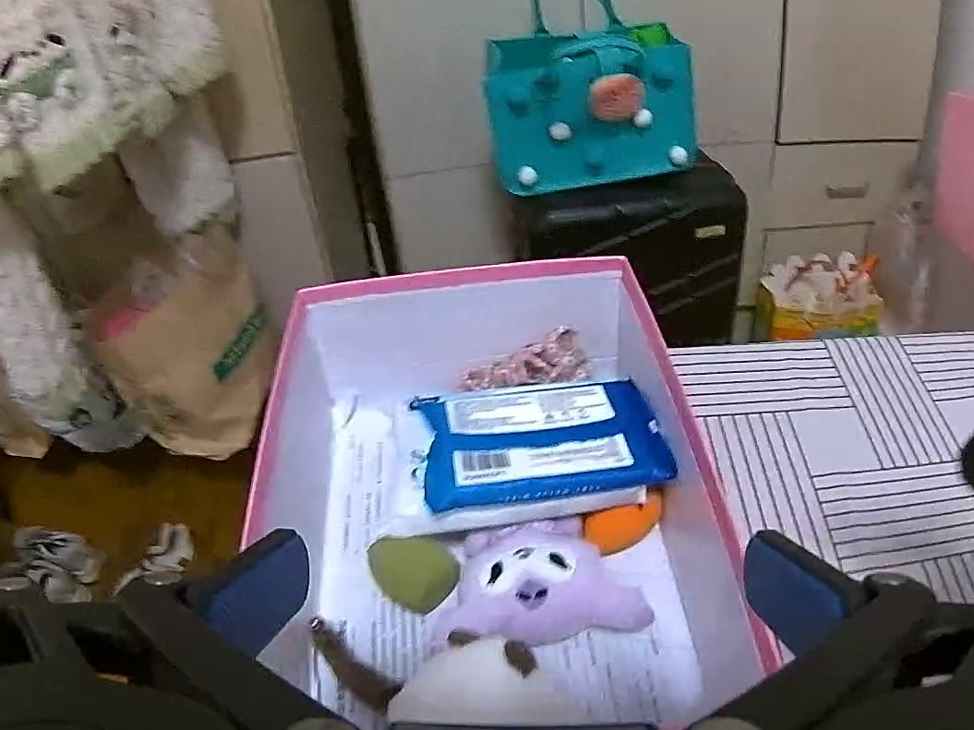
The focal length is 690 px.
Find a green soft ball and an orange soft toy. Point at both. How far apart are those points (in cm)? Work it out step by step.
Green soft ball: at (414, 574), depth ≈ 34.9 cm
Orange soft toy: at (614, 529), depth ≈ 37.4 cm
Gap across the image ≈ 10.9 cm
Depth gap = 37.4 − 34.9 = 2.5 cm
Distance = √(gap across the image² + depth gap²) = √(10.9² + 2.5²) = 11.2 cm
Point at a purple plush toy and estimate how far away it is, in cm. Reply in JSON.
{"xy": [533, 582], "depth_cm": 33.6}
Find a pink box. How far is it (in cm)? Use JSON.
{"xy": [363, 345], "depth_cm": 44.6}
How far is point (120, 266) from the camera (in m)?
1.176
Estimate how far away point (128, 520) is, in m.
1.262
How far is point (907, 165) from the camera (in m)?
1.220
